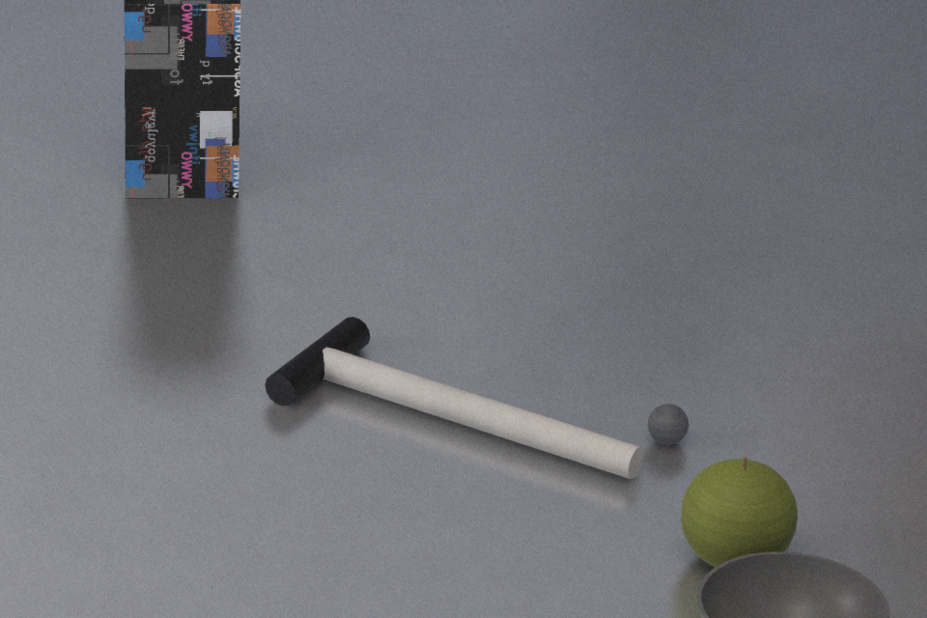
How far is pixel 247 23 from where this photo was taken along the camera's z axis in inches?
118.31

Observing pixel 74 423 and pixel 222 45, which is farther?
pixel 222 45

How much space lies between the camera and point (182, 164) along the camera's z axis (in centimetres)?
264.8

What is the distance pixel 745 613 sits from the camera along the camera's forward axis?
211.9 cm

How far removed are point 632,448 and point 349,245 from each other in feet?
1.377

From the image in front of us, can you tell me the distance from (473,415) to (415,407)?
51 mm

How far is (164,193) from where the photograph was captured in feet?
8.725

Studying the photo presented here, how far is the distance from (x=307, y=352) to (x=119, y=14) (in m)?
0.738

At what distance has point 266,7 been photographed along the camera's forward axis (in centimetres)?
304.3

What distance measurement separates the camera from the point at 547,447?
230.3 centimetres

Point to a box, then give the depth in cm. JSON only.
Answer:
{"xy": [182, 98], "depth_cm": 261.9}

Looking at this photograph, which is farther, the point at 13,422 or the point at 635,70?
the point at 635,70

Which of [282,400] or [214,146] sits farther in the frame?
[214,146]

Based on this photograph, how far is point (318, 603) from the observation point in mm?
2125

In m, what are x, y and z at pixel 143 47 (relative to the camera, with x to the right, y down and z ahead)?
(-0.267, -0.218, 2.594)

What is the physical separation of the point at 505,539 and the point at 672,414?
0.187 meters

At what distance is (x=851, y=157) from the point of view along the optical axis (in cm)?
279.7

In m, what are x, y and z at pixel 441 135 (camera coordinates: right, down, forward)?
(-0.020, -0.156, 2.799)
